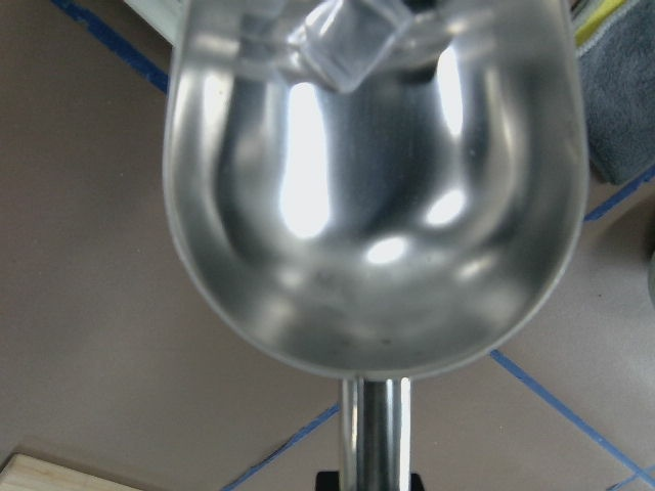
nearest to cam (the spot at pixel <267, 167>|the spot at pixel <504, 469>): spot at pixel <267, 167>
nearest to cam (the spot at pixel <521, 167>|the spot at pixel <212, 447>): spot at pixel <521, 167>
nearest to cam (the spot at pixel <344, 195>|the spot at pixel <326, 319>): spot at pixel <326, 319>
lens-to-spot at pixel <241, 189> distance (mm): 148
spatial distance the spot at pixel <521, 167> to the spot at pixel <241, 189> (mm): 88
